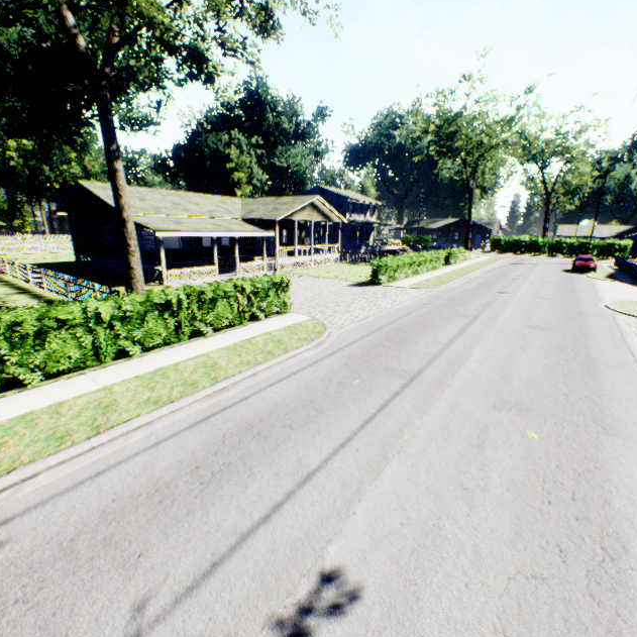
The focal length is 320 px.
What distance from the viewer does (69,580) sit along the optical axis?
3.64 meters

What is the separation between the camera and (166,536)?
418 centimetres

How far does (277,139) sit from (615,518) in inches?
2743

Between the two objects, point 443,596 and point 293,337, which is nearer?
point 443,596

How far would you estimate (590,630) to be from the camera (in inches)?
131

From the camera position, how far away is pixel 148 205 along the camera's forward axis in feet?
78.6

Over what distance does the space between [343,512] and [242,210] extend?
30758 millimetres

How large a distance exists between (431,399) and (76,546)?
688cm

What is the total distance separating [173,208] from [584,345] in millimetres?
26661

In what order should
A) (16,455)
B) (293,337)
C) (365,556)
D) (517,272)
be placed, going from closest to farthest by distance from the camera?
(365,556)
(16,455)
(293,337)
(517,272)

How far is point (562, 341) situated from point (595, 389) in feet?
13.8

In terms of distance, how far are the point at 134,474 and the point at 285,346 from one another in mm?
5913

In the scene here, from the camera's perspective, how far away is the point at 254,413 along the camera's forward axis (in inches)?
275

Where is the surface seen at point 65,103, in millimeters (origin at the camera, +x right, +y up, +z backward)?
(-34743, 29477, -44015)

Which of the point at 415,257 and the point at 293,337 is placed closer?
the point at 293,337

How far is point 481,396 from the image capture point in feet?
26.1

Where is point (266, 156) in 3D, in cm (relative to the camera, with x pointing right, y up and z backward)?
(-972, 2980, -5935)

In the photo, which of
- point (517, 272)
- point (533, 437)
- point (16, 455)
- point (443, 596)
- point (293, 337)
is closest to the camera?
point (443, 596)

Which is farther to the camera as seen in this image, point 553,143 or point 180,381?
point 553,143

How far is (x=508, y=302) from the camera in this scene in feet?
61.1

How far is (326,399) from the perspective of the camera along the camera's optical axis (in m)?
7.63

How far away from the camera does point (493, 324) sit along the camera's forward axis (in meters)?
14.1

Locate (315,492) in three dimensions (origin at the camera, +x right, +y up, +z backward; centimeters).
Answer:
(-5, -265, -495)
